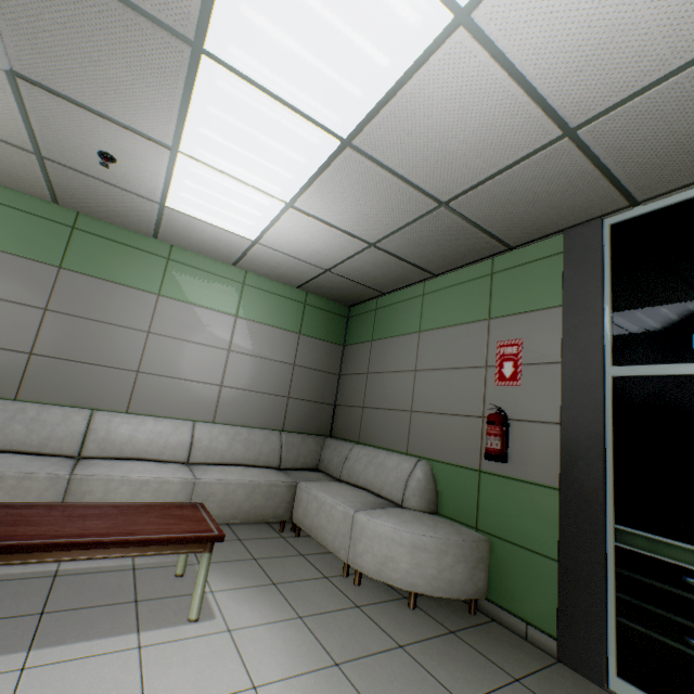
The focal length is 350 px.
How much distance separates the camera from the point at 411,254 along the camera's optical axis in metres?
3.87

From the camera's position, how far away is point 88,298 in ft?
13.2

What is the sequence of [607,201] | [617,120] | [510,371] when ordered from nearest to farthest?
1. [617,120]
2. [607,201]
3. [510,371]

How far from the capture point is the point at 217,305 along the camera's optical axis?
4.79 m

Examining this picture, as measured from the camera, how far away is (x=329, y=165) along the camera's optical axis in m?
2.71

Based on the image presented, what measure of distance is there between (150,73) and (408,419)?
12.5 feet

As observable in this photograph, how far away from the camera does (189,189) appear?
3.27 metres

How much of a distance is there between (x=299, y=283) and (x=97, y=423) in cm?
306

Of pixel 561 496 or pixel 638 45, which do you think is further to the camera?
pixel 561 496

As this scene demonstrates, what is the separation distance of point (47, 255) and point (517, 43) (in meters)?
4.71

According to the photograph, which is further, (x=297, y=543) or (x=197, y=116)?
(x=297, y=543)

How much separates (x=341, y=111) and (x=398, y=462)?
10.9 ft

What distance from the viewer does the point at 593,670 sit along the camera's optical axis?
223 centimetres

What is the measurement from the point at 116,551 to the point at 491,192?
3.55 m

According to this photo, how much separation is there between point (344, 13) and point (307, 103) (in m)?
0.57

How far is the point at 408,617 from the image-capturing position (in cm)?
265

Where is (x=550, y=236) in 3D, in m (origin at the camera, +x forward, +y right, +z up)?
(3.19, 1.87, 1.01)

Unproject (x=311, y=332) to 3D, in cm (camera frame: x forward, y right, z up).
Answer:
(555, -56, 23)

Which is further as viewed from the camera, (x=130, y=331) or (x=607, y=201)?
(x=130, y=331)

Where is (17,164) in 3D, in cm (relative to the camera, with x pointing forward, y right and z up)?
(327, -310, 172)

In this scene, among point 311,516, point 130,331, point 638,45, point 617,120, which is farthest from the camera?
point 130,331

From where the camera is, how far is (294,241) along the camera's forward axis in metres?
3.96

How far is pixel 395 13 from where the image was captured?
164 cm
